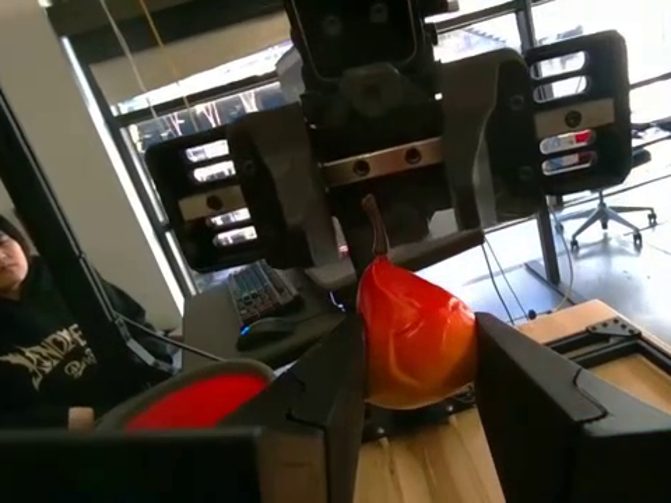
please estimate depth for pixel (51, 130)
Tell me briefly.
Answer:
Roughly 3.099 m.
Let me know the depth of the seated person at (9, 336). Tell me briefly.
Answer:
The depth is 1.167 m.
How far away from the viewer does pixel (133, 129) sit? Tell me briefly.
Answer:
I'd say 3.421 m.
